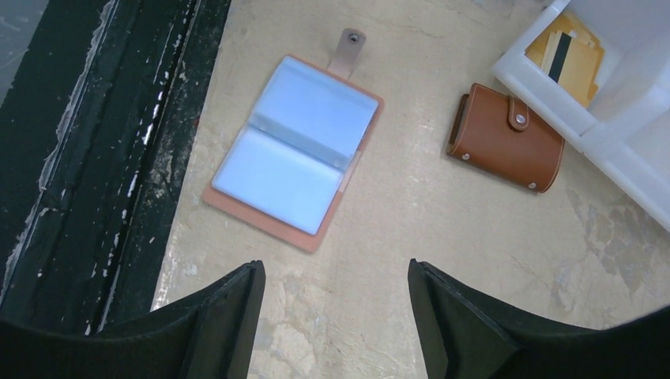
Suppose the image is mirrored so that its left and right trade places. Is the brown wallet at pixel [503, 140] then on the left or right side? left
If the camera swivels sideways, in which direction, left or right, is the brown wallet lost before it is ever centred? left
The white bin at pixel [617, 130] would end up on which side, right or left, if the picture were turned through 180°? left
